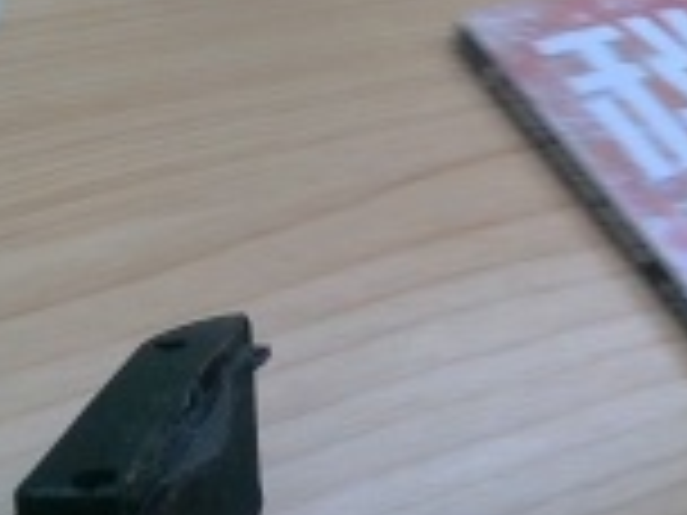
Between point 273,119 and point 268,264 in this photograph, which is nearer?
point 268,264

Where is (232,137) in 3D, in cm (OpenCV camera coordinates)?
(-1.9, -2.0, 17.4)

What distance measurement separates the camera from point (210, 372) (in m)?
0.084

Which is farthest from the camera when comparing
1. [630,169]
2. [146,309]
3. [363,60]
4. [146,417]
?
[363,60]

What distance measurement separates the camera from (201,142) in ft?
0.565

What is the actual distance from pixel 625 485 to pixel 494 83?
0.087 m

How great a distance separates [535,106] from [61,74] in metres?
0.084

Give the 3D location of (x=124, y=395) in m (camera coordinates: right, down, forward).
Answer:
(-0.017, 0.011, 0.080)

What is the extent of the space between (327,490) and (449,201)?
60 millimetres

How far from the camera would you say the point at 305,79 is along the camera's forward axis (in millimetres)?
186

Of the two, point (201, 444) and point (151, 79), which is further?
point (151, 79)

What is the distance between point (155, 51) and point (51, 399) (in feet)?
0.249

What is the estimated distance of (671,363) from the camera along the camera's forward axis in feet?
0.500

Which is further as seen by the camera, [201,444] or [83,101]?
[83,101]

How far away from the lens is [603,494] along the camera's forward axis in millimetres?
136

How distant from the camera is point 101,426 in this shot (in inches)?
2.93

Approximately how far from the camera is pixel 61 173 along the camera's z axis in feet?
0.537

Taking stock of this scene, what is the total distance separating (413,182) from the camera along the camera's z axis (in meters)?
0.172

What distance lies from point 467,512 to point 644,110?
8.6 cm

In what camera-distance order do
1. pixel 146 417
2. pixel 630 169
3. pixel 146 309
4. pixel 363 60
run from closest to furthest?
pixel 146 417 < pixel 146 309 < pixel 630 169 < pixel 363 60

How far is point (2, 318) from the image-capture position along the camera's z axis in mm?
144

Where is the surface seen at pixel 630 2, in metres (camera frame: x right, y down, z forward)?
(0.059, -0.052, 0.201)

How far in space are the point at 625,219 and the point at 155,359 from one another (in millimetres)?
101
